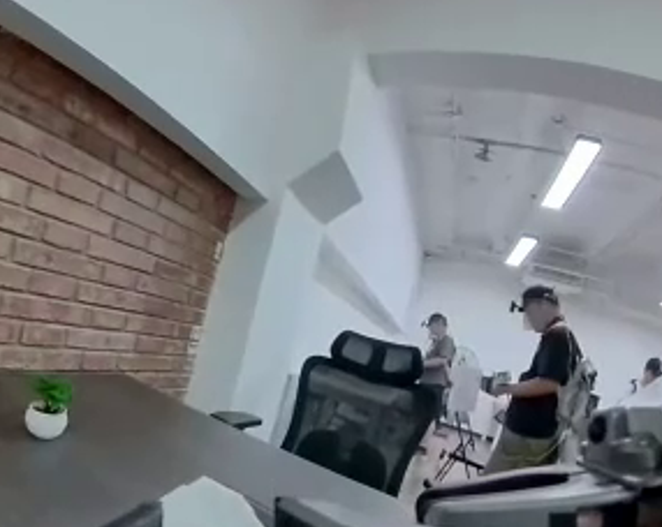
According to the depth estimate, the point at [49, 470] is 274 millimetres from the camera.
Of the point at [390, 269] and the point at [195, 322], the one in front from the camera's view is the point at [195, 322].
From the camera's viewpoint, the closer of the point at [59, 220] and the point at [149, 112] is the point at [59, 220].
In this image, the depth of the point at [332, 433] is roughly 1168 millimetres.
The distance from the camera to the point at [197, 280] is 1114 millimetres.
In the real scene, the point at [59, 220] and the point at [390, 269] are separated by 3076 millimetres, point to point.
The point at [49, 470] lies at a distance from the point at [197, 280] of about 869 millimetres.
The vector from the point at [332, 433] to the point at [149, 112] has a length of 1147 millimetres.
